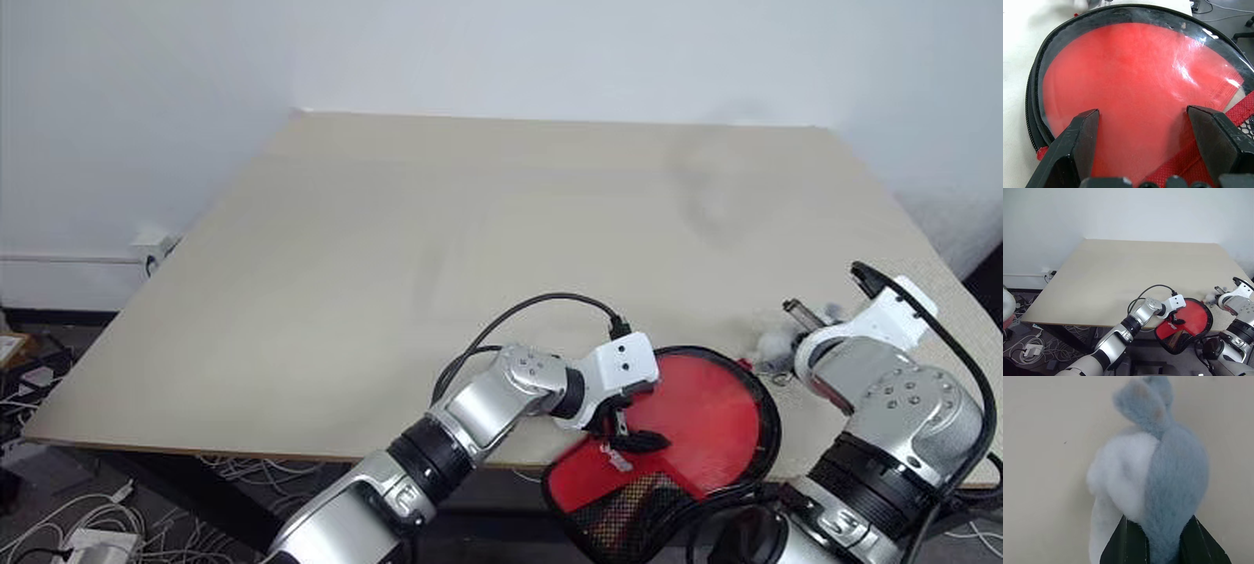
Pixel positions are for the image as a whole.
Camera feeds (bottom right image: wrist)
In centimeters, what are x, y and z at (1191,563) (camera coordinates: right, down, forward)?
(1.6, 2.4, 5.8)

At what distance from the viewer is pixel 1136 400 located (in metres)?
0.073

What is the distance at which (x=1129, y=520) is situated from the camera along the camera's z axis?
69 millimetres

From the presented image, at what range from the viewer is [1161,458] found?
67mm

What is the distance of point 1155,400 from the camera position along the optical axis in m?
0.073

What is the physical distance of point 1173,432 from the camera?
0.240ft

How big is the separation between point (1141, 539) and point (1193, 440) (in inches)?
1.35

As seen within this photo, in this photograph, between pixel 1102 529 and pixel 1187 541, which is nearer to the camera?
pixel 1187 541

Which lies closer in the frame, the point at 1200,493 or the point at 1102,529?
the point at 1200,493

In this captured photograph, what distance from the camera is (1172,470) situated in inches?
2.58

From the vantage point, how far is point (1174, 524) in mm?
64

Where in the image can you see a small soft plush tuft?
(1149,475)

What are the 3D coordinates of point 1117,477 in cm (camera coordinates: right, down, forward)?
(-0.4, 0.2, 7.7)

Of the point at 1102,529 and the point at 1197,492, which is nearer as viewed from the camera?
the point at 1197,492

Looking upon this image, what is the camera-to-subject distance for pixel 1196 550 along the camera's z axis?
61 millimetres

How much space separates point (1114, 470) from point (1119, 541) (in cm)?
2.6

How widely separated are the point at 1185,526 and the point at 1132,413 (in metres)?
0.039
